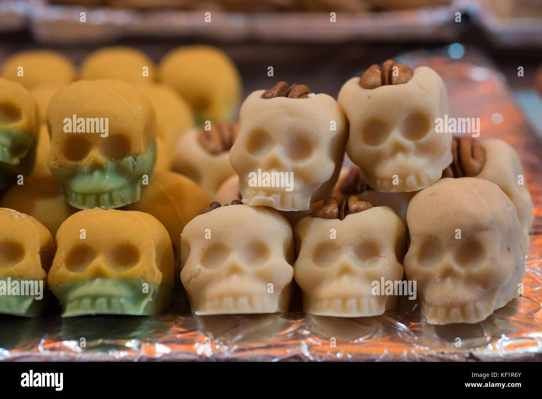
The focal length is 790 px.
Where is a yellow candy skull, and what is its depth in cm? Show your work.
Pixel: (101, 142)
Edges: (96, 80), (106, 207)
Apparent size = sqrt((106 - 96)**2 + (207 - 80)**2) = 127 px
Actual size ~ 4.8 cm
Depth = focal length * actual size / apparent size = 790 * 4.8 / 127 = 29.9 cm
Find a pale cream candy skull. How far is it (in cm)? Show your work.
Pixel: (467, 256)
Edges: (462, 178), (465, 321)
Apparent size = sqrt((465 - 462)**2 + (321 - 178)**2) = 143 px
Actual size ~ 5.0 cm
Depth = focal length * actual size / apparent size = 790 * 5.0 / 143 = 27.6 cm
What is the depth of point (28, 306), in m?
0.284
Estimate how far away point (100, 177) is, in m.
0.297
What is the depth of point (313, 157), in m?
0.289
